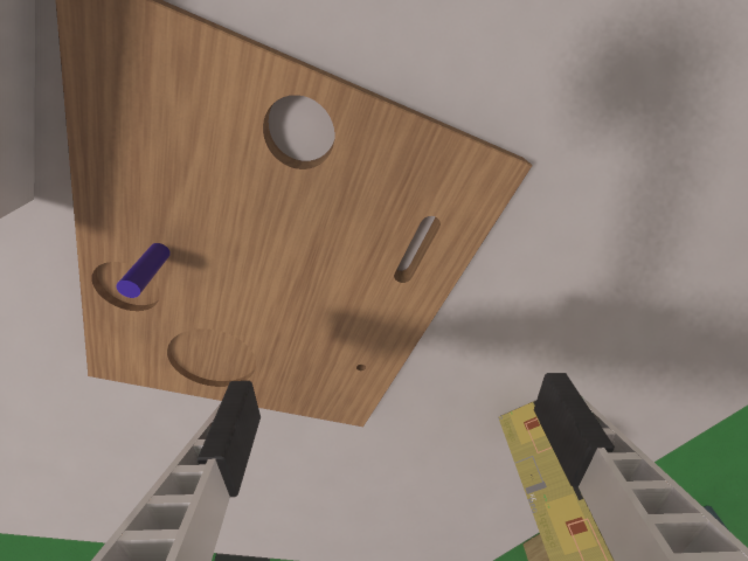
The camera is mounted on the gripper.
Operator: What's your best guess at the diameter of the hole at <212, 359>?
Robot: 4 cm
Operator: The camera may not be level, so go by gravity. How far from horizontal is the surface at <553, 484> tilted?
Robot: 90 deg
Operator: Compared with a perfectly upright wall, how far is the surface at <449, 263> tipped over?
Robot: 90 deg
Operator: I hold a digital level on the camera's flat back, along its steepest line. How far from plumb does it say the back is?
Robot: 54 deg
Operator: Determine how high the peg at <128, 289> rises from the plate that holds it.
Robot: 3 cm
